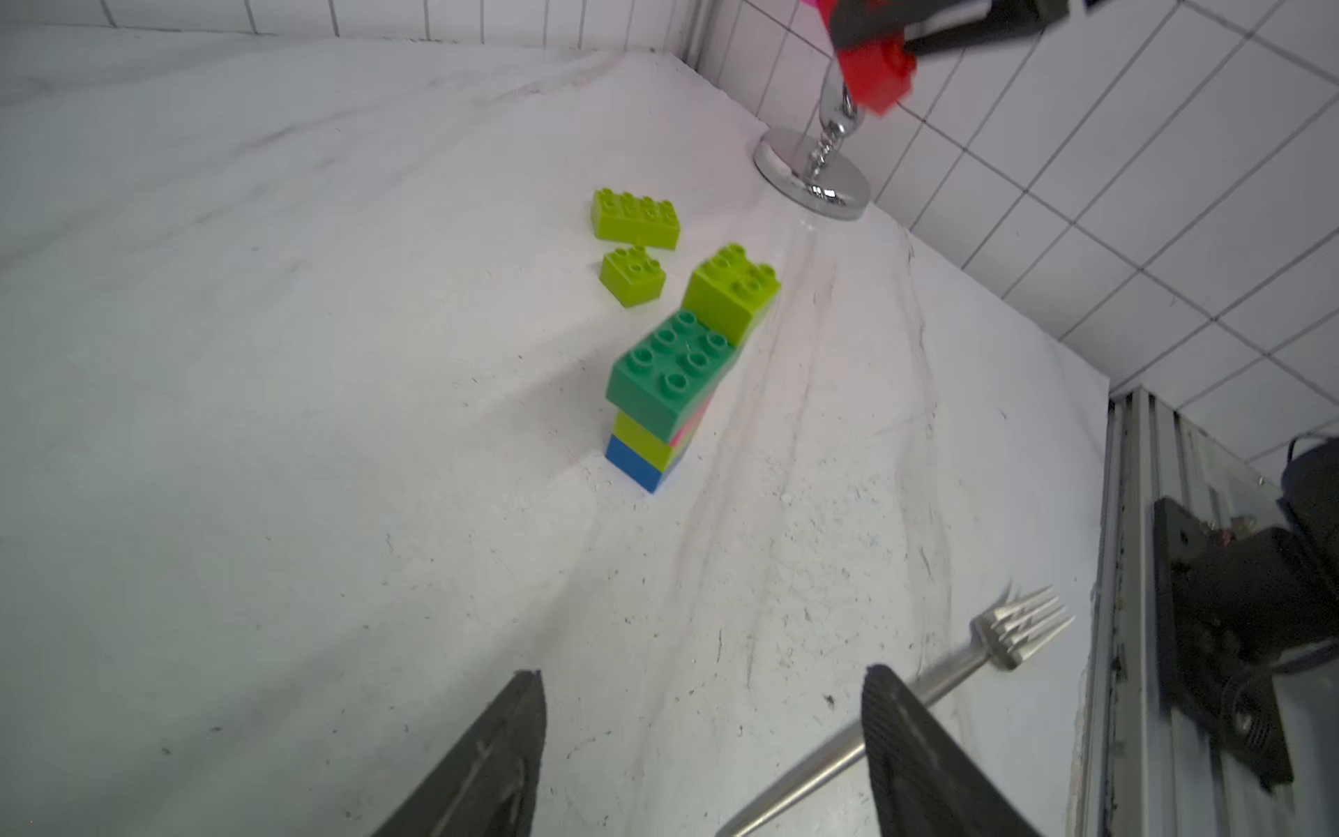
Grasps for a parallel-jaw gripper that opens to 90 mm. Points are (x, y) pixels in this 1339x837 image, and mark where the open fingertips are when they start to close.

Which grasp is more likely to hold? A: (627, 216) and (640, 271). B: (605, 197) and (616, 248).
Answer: B

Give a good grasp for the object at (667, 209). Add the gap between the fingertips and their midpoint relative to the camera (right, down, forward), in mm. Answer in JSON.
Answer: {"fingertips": [[579, 213], [685, 239]], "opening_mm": 85, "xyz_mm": [-45, -141, 365]}

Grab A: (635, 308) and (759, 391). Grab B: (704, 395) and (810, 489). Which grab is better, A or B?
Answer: A

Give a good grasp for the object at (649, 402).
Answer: [[644, 314], [743, 392]]

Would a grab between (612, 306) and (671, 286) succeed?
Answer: Yes

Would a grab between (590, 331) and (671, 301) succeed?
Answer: No

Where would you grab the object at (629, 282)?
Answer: [[625, 246], [637, 324]]

